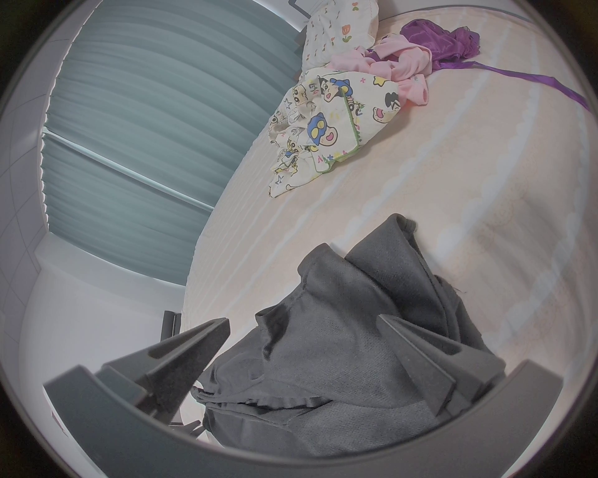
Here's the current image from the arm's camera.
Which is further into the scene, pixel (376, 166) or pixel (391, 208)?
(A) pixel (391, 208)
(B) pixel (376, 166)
B
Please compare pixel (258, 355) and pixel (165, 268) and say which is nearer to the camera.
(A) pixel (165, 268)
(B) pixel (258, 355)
B
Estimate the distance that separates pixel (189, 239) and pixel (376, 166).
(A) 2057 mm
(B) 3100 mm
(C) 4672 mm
A
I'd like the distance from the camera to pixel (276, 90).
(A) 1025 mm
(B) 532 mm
A
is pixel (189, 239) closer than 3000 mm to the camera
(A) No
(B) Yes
B
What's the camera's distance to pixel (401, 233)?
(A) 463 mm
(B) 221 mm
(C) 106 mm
C
